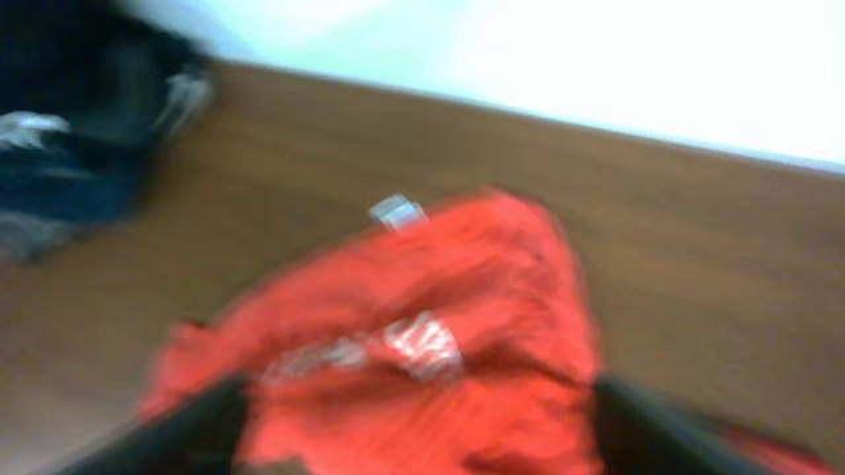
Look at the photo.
the red cloth at <412, 343> distance from fingertips: 251 mm
